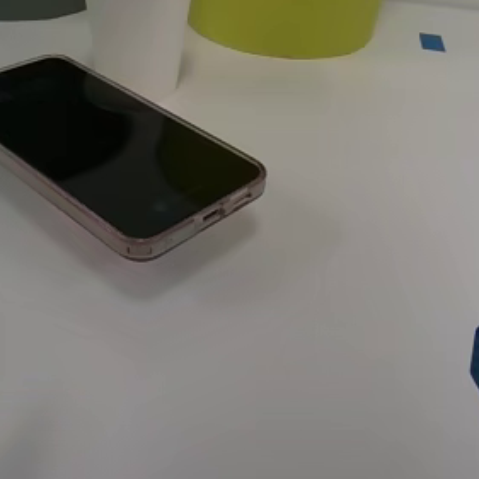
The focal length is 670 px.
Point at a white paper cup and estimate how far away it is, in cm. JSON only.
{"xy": [138, 11], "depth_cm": 38.2}
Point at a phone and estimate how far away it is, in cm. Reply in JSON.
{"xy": [135, 178], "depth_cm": 28.2}
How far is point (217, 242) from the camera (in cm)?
31.2
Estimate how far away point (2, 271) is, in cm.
28.3
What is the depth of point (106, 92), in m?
0.35
